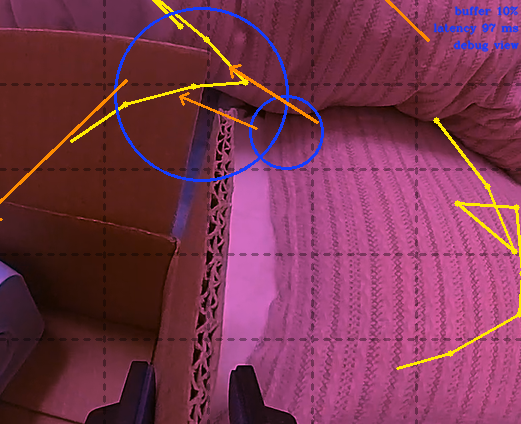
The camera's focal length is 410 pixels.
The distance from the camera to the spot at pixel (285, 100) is 318 mm.
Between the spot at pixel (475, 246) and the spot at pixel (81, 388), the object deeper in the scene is the spot at pixel (475, 246).
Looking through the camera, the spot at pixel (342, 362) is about 187 mm away.
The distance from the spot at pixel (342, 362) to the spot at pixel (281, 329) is 48 mm.
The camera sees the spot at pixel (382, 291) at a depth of 205 mm.
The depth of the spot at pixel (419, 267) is 213 mm.
